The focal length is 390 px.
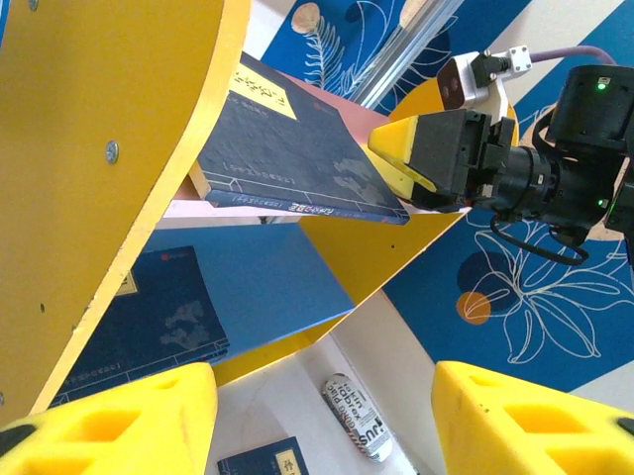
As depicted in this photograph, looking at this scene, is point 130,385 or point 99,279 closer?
point 130,385

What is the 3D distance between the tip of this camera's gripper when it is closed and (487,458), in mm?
40

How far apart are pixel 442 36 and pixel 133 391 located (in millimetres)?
817

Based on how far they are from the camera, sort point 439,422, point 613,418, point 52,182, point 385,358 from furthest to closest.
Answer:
1. point 385,358
2. point 52,182
3. point 439,422
4. point 613,418

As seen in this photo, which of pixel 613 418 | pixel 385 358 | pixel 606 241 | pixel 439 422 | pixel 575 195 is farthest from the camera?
pixel 385 358

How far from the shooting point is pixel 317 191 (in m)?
0.23

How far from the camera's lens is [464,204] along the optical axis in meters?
0.31

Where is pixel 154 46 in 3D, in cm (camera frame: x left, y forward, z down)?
(6.6, 15.7, -7.8)

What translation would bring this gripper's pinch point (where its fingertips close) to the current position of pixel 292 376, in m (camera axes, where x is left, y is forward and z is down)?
(0.046, 0.593, 0.212)

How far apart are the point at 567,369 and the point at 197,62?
71.7cm

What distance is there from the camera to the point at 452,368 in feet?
0.28

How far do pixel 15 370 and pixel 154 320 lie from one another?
0.13m

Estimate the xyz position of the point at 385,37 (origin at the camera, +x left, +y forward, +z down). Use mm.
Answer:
(-128, 729, -377)

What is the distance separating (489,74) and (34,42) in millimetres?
311

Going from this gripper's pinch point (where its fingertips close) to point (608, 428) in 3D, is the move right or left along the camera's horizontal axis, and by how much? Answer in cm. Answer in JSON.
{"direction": "right", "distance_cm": 4.4}

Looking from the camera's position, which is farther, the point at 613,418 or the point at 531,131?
the point at 531,131

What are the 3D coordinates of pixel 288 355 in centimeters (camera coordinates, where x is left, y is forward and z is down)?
(5.2, 70.7, 21.6)

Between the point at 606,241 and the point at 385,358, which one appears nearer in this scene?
the point at 606,241

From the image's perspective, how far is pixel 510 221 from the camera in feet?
1.06

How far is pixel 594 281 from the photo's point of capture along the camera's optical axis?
23.66 inches

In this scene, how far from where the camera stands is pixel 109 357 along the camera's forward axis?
0.35 m

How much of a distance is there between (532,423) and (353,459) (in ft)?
2.19

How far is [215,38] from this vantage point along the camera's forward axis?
0.442 ft

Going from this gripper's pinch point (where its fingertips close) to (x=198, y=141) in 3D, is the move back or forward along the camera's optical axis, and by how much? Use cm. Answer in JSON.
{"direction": "forward", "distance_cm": 6.2}

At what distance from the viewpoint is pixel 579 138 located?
29.4cm

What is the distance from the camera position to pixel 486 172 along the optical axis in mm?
284

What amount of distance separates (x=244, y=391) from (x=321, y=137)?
465 mm
